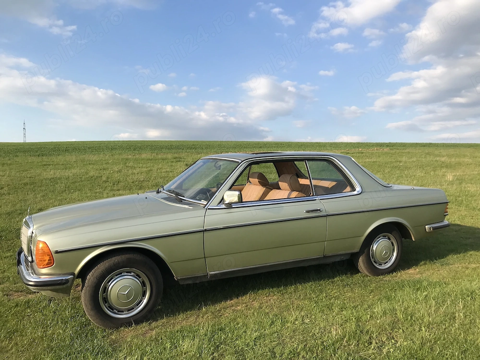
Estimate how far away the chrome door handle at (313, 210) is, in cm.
365.3
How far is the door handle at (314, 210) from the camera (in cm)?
365.3
